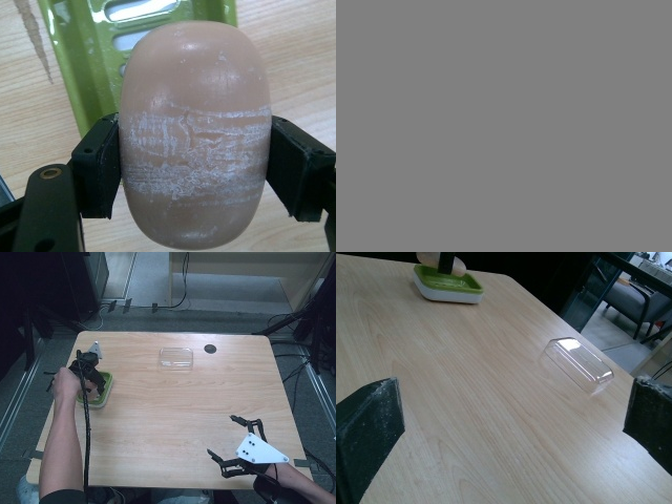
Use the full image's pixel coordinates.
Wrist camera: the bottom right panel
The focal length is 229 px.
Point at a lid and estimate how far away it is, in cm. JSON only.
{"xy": [578, 364], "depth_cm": 42.7}
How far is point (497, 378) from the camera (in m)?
0.345
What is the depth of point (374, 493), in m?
0.183
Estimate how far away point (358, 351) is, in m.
0.289
